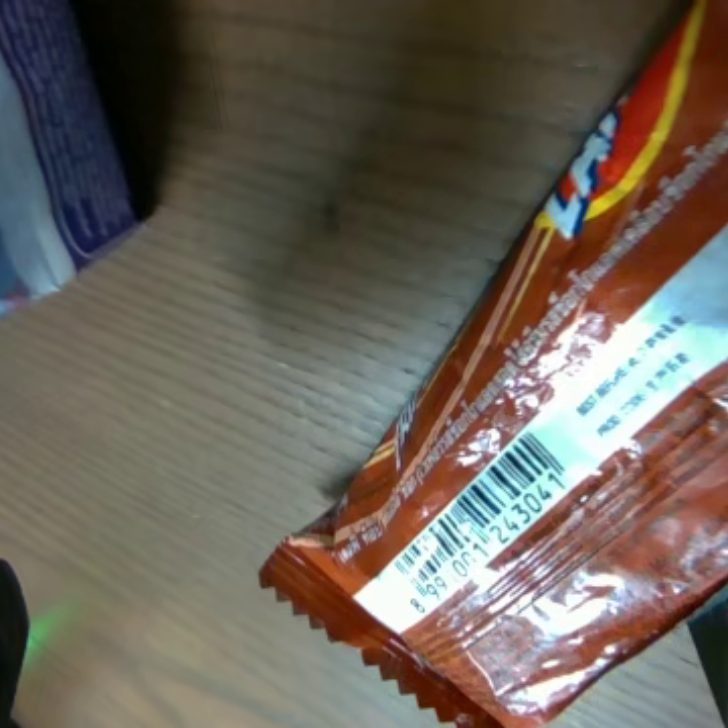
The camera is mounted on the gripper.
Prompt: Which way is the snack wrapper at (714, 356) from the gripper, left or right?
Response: right

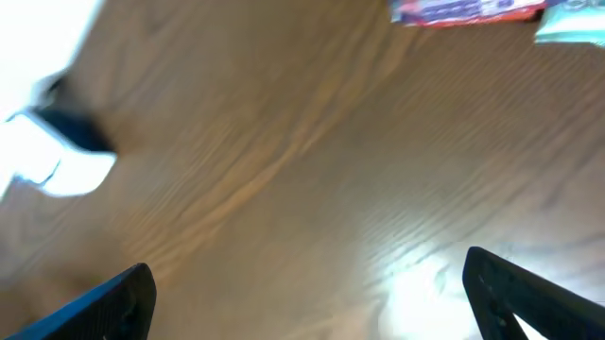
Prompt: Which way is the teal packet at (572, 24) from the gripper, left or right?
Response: right

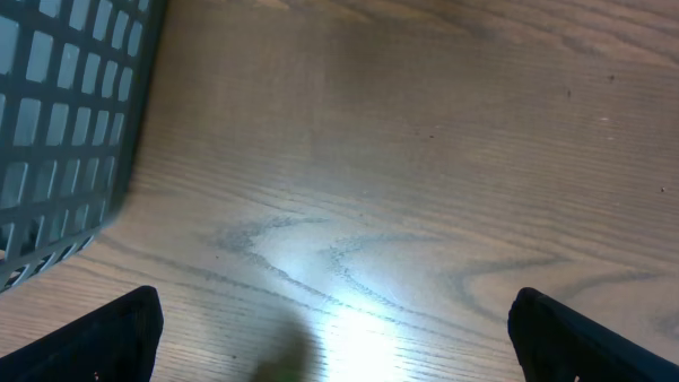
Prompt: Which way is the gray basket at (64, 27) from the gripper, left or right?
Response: left

